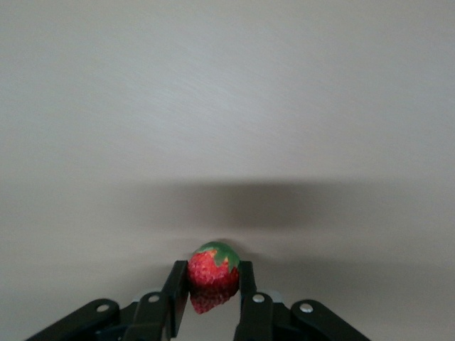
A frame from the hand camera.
Input: Hey, how wide's the red strawberry located at column 214, row 263 in mm? A rough figure will do.
Output: approximately 26 millimetres
